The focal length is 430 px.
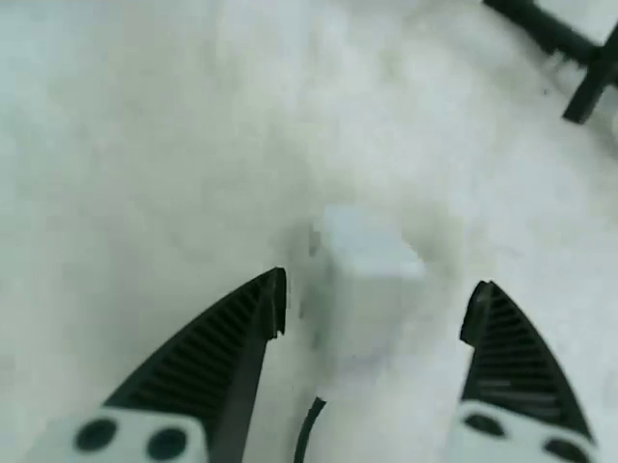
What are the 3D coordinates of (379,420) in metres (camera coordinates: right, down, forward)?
(0.020, 0.062, 0.144)

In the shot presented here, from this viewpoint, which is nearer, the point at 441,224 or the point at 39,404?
the point at 441,224

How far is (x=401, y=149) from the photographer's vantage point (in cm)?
12.2

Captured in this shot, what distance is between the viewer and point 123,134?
134mm

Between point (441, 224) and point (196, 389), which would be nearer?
point (196, 389)

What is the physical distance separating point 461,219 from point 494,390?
53mm

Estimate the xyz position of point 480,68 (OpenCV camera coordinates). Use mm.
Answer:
(42, -43, 114)

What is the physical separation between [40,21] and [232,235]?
86 mm

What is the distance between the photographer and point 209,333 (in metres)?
0.10

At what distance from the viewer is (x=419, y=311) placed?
0.434ft

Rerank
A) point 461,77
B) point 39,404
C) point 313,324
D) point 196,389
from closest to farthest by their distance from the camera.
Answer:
point 196,389 → point 461,77 → point 313,324 → point 39,404

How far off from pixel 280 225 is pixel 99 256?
6.3 centimetres

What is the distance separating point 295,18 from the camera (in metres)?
0.12

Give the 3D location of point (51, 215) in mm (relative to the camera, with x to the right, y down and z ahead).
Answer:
(-88, -5, 144)

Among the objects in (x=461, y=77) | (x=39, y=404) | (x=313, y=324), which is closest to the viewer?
(x=461, y=77)

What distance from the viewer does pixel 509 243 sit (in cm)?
12.4

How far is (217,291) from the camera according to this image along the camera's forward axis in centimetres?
14.1

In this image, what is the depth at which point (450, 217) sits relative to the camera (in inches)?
4.90

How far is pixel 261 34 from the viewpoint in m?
0.12

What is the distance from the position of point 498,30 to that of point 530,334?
76 millimetres

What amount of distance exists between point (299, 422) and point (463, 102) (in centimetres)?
11.4

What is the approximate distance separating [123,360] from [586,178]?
15.7 cm

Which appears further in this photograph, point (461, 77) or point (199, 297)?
point (199, 297)
